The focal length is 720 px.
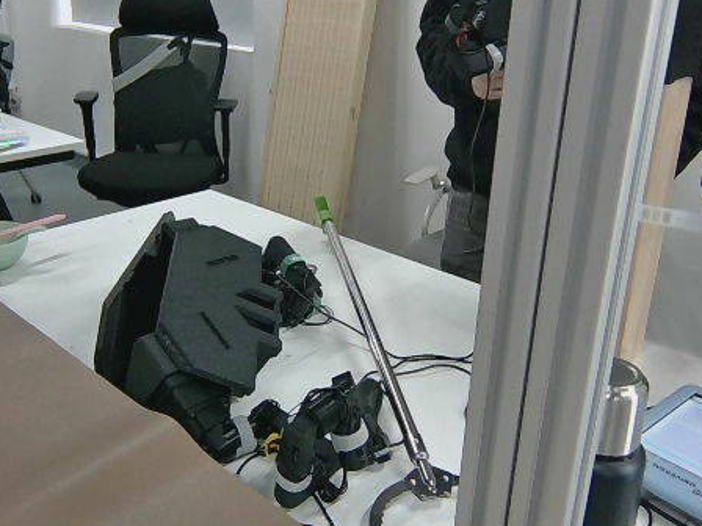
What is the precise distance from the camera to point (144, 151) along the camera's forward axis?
3189mm

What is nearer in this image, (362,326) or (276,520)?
(276,520)

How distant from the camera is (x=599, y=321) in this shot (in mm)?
335

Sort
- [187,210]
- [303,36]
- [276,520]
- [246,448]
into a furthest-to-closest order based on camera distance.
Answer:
[303,36]
[187,210]
[246,448]
[276,520]

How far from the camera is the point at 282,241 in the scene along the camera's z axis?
43.62 inches

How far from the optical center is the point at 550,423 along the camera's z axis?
0.367 m

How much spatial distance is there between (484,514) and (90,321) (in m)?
0.815

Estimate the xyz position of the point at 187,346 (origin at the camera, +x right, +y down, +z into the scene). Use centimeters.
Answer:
(-17.5, 8.9, 77.3)

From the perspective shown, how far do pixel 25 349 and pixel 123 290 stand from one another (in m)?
0.123

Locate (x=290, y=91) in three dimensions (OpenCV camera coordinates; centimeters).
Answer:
(-23.4, -66.7, 277.3)

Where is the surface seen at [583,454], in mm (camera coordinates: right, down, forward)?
(115, 94, 369)

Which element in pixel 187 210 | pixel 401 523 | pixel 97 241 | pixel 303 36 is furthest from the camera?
pixel 303 36

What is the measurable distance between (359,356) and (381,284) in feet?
0.821

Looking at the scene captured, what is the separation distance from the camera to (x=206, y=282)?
85.9 centimetres

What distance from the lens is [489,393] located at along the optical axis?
38.6cm

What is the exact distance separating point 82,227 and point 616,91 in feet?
4.330

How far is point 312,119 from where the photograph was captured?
8.987 ft

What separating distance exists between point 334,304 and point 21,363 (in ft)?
1.688

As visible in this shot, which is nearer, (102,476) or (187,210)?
(102,476)

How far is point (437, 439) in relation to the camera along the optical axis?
86.8 cm

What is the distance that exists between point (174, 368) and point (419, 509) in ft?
0.946

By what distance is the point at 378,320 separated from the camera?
3.727ft

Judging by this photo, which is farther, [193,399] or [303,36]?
[303,36]
